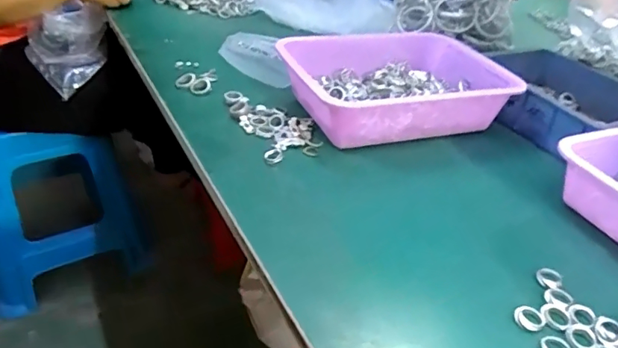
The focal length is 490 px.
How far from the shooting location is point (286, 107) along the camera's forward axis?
0.705 meters

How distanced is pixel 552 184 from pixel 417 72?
0.255 meters

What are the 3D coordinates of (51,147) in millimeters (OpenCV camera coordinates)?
(-556, -57, 1056)

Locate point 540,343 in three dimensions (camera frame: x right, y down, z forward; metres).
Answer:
(0.188, 0.138, 0.398)

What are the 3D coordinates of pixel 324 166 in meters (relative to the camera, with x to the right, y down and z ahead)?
(0.018, -0.009, 0.588)

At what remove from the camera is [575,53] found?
0.786 m

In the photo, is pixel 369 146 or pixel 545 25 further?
pixel 545 25

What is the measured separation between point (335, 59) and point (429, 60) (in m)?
0.152

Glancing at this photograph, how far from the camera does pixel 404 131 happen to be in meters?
0.633

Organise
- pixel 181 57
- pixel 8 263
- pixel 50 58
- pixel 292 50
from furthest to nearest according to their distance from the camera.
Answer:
pixel 8 263 > pixel 50 58 > pixel 181 57 > pixel 292 50

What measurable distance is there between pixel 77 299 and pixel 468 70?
1.045 metres

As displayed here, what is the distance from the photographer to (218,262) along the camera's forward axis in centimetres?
125.0

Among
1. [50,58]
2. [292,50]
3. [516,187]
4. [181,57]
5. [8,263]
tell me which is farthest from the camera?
[8,263]

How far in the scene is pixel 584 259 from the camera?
1.667 ft

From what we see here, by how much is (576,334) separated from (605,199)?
7.51 inches

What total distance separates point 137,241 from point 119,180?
0.166 metres

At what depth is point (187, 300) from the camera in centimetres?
125.2

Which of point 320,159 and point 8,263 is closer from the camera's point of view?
point 320,159

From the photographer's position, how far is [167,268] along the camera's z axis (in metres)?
1.240

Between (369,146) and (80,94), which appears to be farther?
(80,94)

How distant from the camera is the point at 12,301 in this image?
1.187 meters

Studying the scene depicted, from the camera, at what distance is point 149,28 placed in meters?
0.916

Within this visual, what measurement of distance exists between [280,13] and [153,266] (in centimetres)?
69.5
